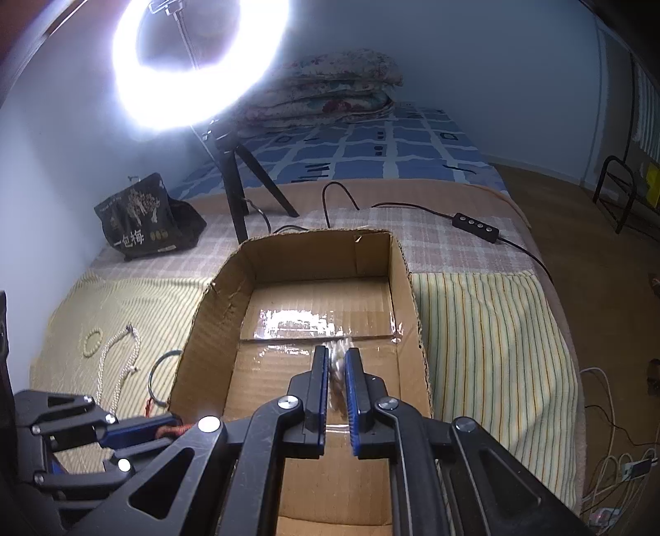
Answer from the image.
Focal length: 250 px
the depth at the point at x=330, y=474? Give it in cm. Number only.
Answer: 15
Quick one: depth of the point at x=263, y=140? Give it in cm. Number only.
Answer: 85
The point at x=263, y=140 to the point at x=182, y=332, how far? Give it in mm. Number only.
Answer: 863
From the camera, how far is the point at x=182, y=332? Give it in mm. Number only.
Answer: 269
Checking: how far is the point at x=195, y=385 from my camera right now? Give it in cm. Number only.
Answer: 18
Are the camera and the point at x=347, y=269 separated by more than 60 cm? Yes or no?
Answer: no
